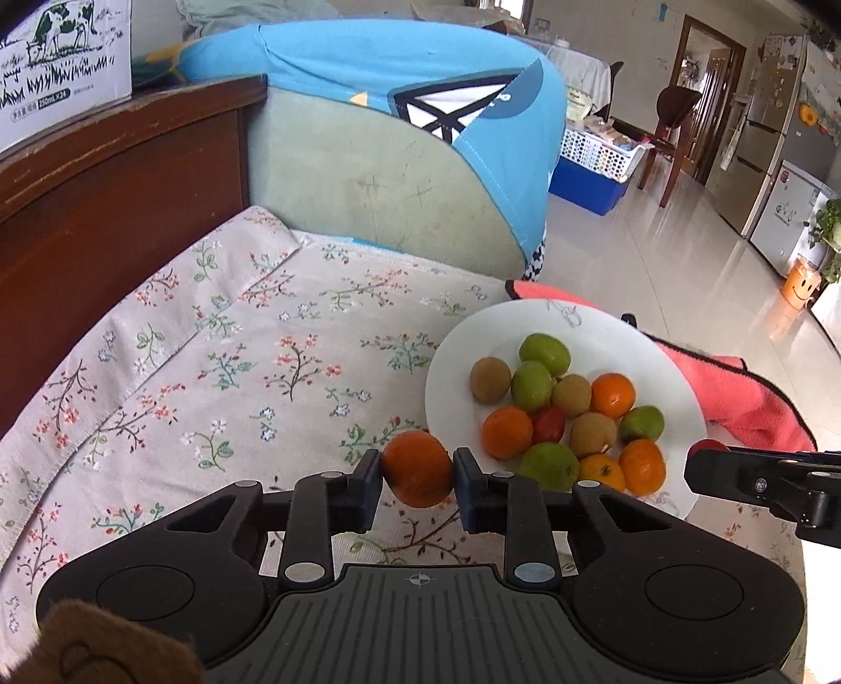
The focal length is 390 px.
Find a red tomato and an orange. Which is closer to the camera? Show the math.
Red tomato: at (550, 421), depth ≈ 22.7 cm
Orange: at (416, 464), depth ≈ 13.9 cm
Comparison: 13.9 < 22.7
Closer: orange
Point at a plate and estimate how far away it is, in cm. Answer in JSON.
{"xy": [603, 343], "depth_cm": 29.5}
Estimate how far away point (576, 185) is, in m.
1.544
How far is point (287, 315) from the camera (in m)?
0.305
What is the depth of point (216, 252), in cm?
30.5
